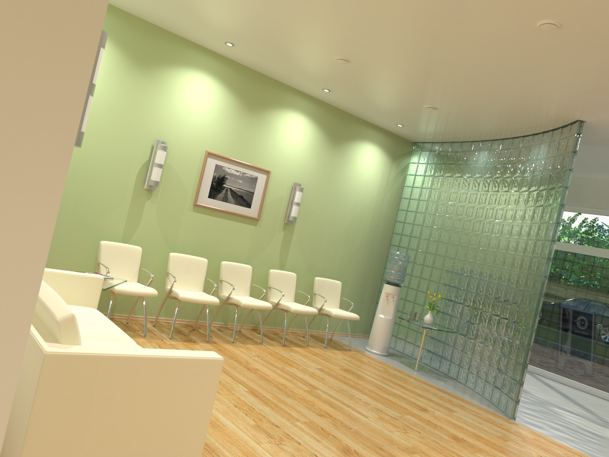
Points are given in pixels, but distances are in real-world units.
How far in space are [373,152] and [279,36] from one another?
3.28 m

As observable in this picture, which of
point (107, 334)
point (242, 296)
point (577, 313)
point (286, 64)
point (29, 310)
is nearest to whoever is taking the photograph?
point (29, 310)

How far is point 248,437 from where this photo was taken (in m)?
3.64

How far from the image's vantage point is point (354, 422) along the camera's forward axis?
176 inches

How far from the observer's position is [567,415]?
260 inches

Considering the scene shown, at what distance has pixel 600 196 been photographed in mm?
8800

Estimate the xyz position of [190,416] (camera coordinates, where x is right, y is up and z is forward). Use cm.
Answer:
(-57, -94, 263)

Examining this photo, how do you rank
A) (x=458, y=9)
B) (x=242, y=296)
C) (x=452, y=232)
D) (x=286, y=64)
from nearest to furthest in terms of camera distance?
(x=458, y=9) → (x=286, y=64) → (x=242, y=296) → (x=452, y=232)

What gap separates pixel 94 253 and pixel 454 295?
15.7 feet

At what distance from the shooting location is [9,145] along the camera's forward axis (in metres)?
1.62

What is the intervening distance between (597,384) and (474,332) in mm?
3072

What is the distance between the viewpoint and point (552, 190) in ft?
19.7

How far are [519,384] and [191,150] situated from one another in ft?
15.1

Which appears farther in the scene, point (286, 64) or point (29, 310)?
point (286, 64)

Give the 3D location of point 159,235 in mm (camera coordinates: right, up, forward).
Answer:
(-1733, -82, 6285)

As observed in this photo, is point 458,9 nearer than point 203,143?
Yes

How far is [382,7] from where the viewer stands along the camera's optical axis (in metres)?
4.20

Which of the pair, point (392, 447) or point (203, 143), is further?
point (203, 143)

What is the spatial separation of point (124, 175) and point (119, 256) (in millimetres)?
910

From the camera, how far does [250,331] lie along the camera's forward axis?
7.14 meters

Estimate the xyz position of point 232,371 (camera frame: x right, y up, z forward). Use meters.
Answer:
(-0.70, -1.38, 5.12)

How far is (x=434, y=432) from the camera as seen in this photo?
15.3 feet

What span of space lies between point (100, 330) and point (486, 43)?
12.3 ft
